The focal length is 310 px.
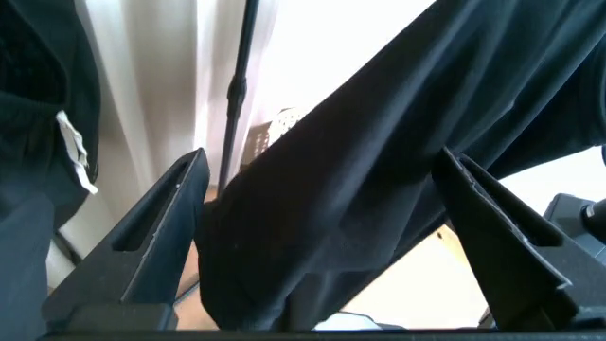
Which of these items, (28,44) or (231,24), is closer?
(28,44)

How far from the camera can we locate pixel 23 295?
362 millimetres

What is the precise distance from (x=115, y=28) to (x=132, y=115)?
0.204m

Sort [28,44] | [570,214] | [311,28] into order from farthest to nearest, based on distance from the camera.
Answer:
[311,28]
[570,214]
[28,44]

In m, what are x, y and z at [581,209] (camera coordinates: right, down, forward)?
(0.480, 0.067, 0.523)

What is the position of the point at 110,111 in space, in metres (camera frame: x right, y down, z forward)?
(-0.372, -0.117, 0.599)

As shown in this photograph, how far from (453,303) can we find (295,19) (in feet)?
4.320

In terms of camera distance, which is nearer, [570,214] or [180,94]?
[570,214]

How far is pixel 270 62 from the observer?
87.5 cm

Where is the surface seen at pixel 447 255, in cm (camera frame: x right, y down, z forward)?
(71.6, 41.2, 149.9)

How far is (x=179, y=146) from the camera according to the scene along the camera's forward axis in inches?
35.12

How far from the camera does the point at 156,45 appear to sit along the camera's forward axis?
0.612 metres

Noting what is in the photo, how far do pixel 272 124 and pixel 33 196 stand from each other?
828mm

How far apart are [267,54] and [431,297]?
47.39 inches

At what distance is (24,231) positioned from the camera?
0.344 meters

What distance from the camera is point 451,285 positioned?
4.595 ft

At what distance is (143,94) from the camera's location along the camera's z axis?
692mm

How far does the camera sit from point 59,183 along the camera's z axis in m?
0.392

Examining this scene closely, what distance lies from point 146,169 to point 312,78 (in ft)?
1.948

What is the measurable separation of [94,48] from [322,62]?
2.189 ft

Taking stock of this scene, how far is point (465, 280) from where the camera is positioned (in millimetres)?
1439

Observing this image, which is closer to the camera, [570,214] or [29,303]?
[29,303]

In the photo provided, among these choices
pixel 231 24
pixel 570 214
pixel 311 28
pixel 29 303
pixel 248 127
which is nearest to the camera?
pixel 29 303
